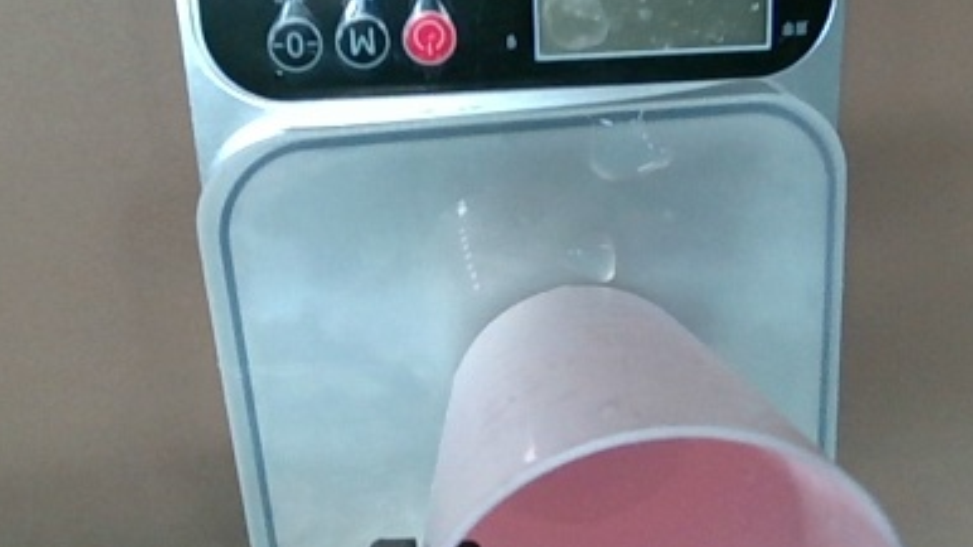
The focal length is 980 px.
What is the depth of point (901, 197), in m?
0.257
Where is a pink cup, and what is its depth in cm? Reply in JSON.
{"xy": [664, 530], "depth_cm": 21.8}
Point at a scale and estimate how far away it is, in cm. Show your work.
Location: (490, 76)
Opposite edges: (201, 254), (843, 191)
Apparent size = sqrt((843 - 201)^2 + (254 - 191)^2) = 645 px
Physical size: about 14.5 cm
Depth = focal length * physical size / apparent size = 980 * 14.5 / 645 = 22.0 cm
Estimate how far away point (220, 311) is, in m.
0.217
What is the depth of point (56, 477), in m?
0.254
